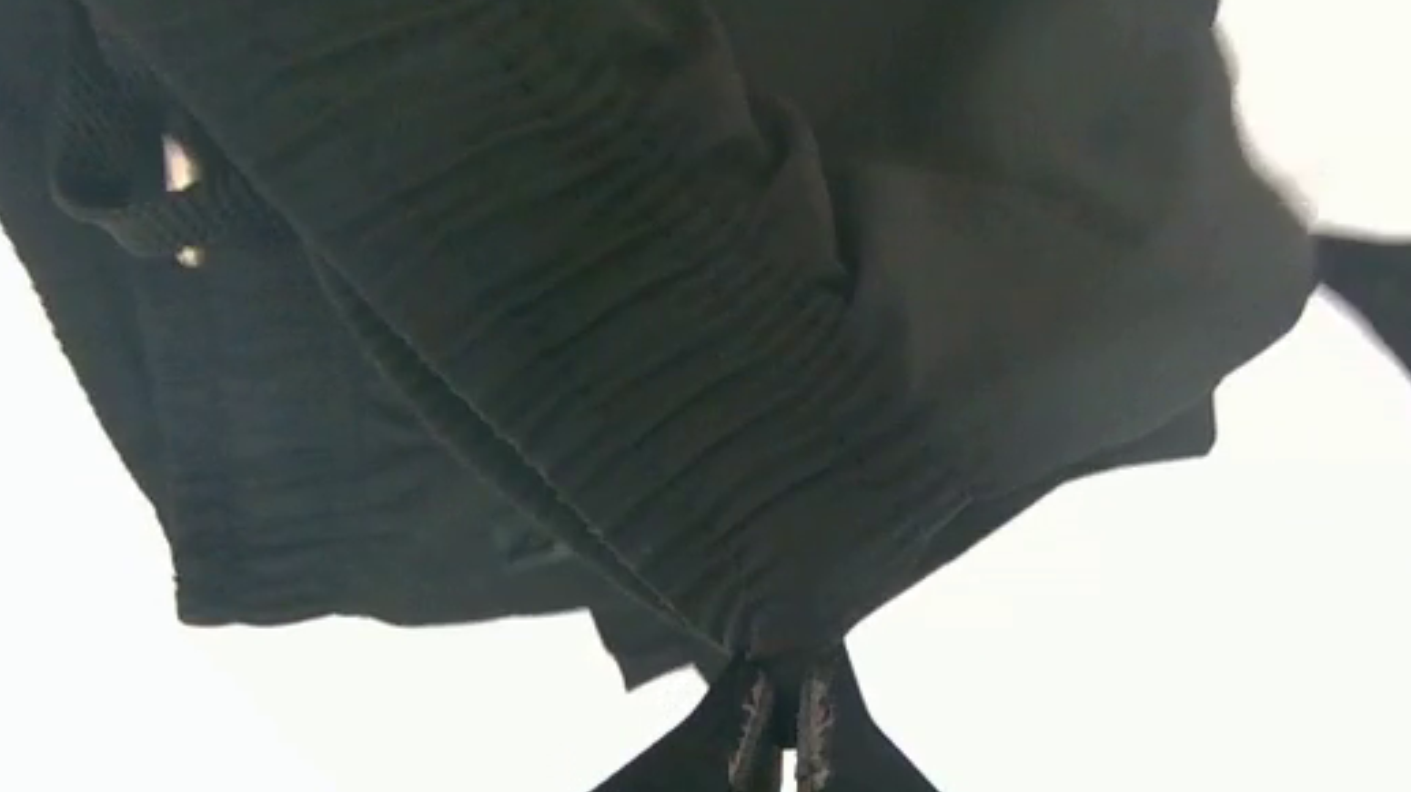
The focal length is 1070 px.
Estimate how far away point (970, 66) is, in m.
0.244
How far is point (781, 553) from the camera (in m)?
0.163
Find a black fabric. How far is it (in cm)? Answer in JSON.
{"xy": [926, 99], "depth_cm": 24.4}
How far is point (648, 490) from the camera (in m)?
0.161
